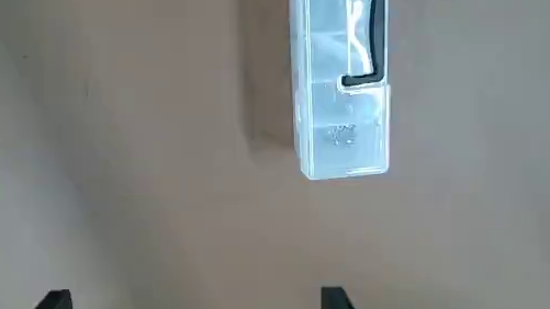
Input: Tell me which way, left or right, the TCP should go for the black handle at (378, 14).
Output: right
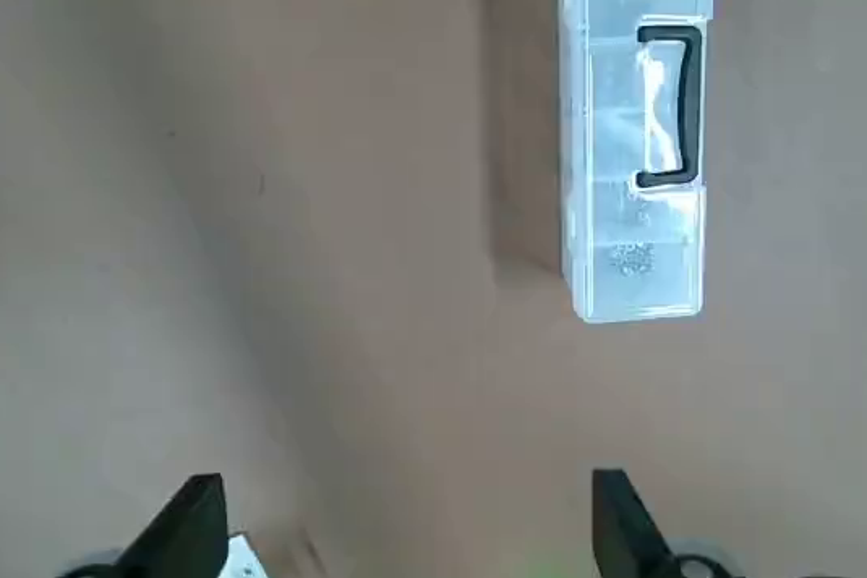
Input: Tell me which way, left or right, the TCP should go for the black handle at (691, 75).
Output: right
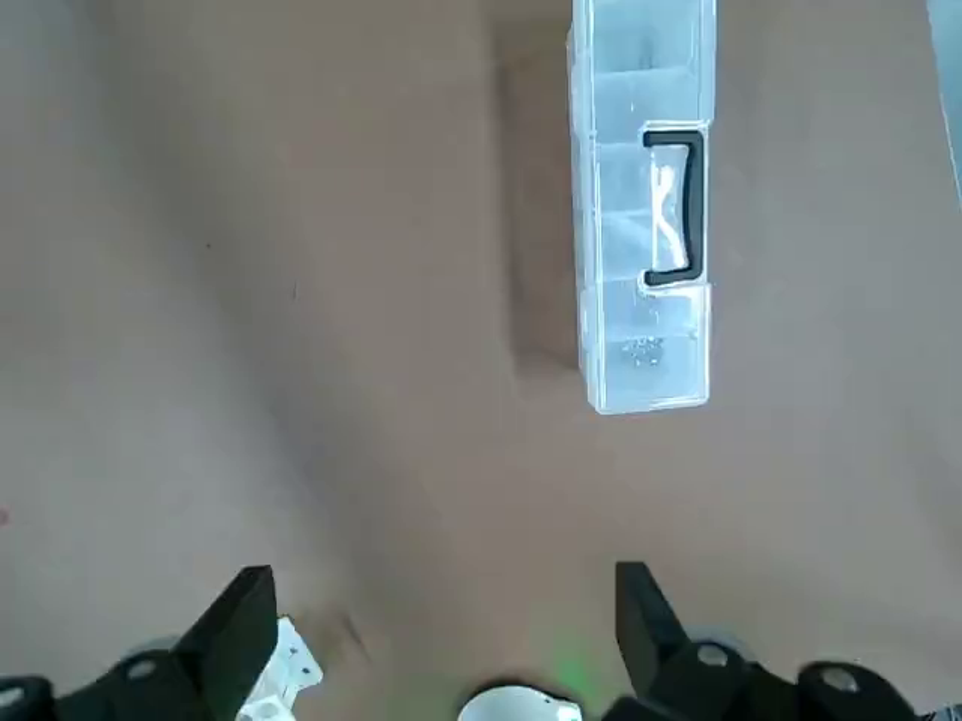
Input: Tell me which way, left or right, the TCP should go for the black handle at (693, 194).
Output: right
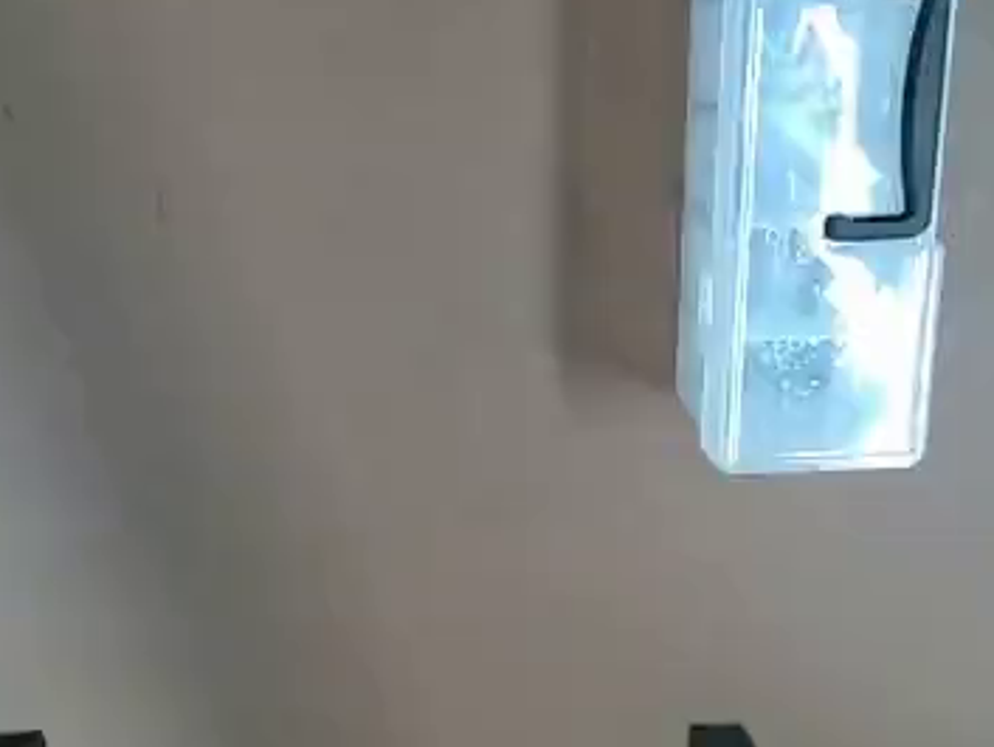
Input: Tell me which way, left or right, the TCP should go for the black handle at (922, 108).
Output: right
